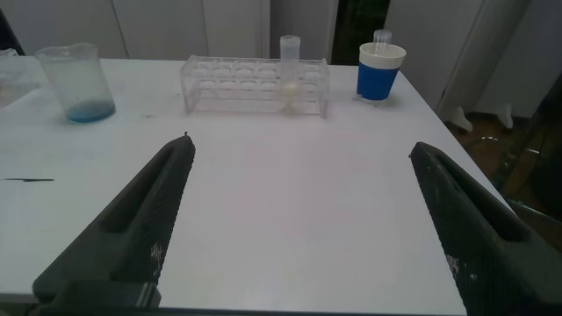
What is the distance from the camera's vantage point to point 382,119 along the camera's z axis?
482 millimetres

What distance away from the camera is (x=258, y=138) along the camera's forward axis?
0.432 metres

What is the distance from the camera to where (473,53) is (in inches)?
57.22

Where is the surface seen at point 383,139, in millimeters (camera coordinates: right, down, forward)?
(161, -33, 438)

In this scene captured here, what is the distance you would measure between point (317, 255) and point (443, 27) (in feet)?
4.998

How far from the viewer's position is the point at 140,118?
18.62 inches

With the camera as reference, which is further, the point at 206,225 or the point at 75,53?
the point at 75,53

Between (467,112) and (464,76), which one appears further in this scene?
(467,112)

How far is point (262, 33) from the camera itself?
106.5 centimetres

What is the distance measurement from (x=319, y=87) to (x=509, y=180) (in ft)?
4.804

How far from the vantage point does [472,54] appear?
145.4 centimetres

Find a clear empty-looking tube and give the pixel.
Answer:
(381, 39)

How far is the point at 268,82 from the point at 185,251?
305 millimetres

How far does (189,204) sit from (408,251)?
0.244 m

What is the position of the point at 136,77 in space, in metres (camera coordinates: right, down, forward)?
(-0.299, -0.174, 0.595)

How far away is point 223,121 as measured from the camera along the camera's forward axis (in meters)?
0.468

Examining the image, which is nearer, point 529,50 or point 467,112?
point 529,50

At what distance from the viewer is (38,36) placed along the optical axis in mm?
1253
